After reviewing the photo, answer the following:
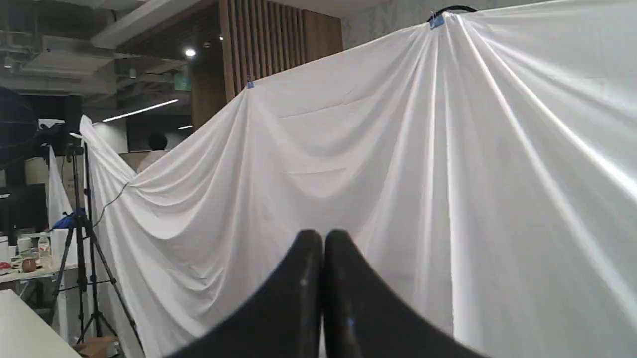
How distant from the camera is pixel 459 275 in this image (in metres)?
0.959

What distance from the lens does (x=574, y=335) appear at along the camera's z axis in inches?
32.37

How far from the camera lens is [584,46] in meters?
0.818

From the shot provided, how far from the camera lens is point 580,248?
81.2 cm

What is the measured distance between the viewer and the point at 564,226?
828 mm

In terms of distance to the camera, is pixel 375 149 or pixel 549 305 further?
pixel 375 149

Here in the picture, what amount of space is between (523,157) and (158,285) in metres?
1.584

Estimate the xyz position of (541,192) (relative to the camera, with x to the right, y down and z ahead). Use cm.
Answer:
(42.0, 4.6, 84.8)

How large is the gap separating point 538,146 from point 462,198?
0.186m

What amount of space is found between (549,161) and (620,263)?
0.692 feet

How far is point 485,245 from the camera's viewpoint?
3.046 ft

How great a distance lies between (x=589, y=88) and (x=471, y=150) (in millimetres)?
239

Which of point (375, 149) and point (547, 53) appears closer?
point (547, 53)

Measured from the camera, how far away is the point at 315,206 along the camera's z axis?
50.70 inches

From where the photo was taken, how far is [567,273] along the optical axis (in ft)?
2.721

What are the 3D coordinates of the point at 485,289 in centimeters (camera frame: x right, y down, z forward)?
(34.5, 25.3, 93.2)

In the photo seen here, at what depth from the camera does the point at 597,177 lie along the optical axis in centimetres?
78.3

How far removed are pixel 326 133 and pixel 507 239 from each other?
0.569 m

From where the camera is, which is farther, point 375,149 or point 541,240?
point 375,149

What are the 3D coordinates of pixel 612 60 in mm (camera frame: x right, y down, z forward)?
(516, -190, 787)

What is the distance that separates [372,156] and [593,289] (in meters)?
0.557
